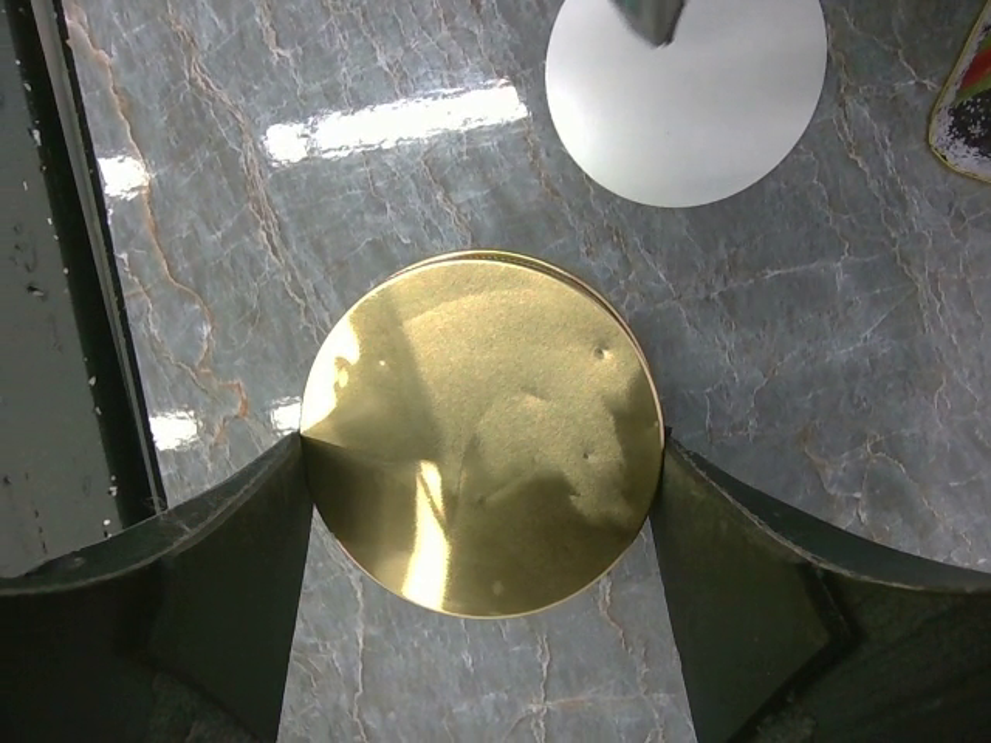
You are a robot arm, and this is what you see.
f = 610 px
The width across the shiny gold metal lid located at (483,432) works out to 79 mm.
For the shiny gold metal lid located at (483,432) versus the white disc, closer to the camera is the shiny gold metal lid.
